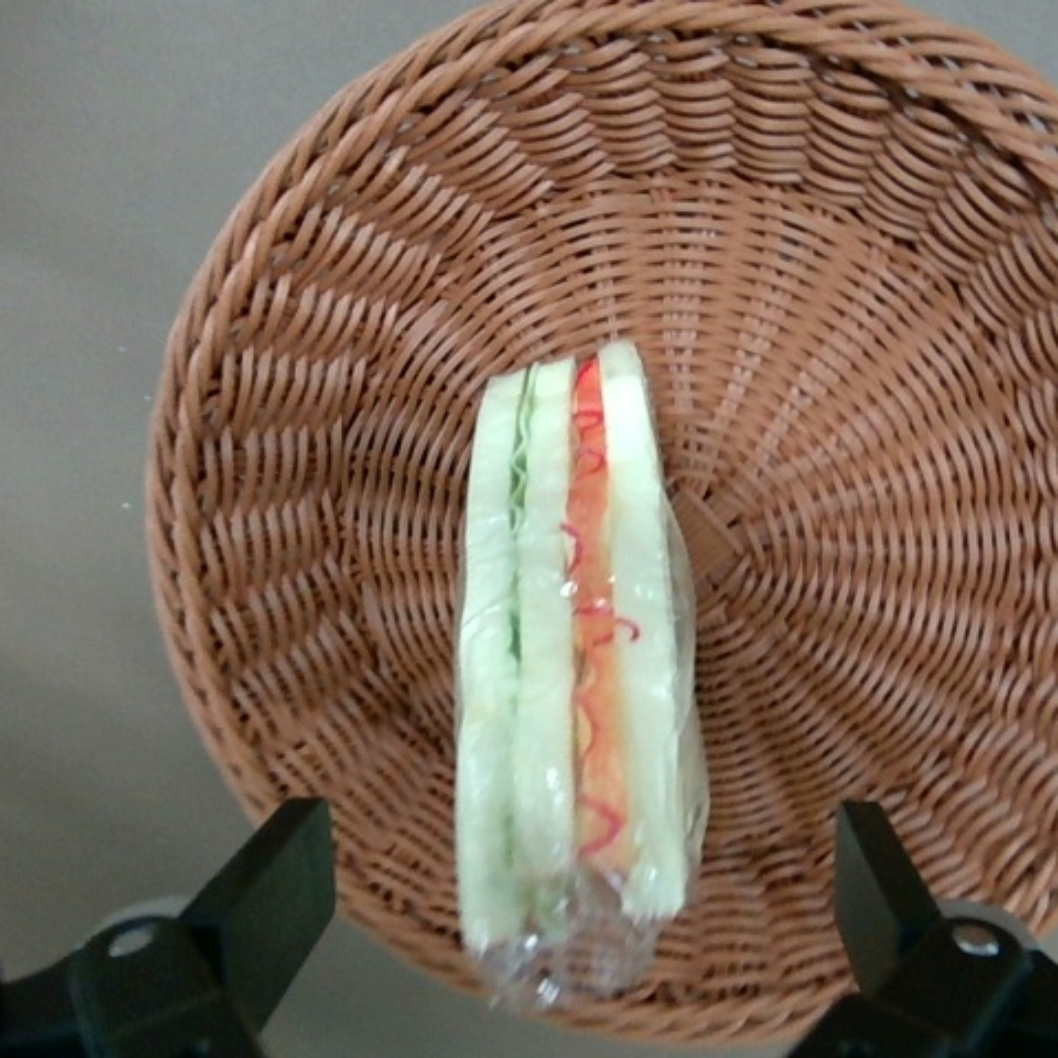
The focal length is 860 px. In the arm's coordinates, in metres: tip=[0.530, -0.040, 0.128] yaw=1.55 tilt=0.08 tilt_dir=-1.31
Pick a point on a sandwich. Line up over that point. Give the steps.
Sandwich: at (571, 660)
Going straight down, the gripper lands at: (597, 791)
Offset right in the image ≈ -0.006 m
Offset up in the image ≈ 0.024 m
Image right, in the arm's axes = (cos(yaw), sin(yaw)) = (cos(1.55), sin(1.55)) = (0.021, 1.000)
Image up, in the arm's axes = (-sin(yaw), cos(yaw)) = (-1.000, 0.021)
Move = offset right × image right + offset up × image up = -0.006 × (0.021, 1.000) + 0.024 × (-1.000, 0.021) = (-0.024, -0.005) m
Goal = tip + move = (0.530, -0.040) + (-0.024, -0.005) = (0.506, -0.045) m
Length of the move = √((-0.024)² + (-0.005)²) = 0.025 m
Lined up before moving (within 0.02 m)? 0.025 ≥ 0.02, so no
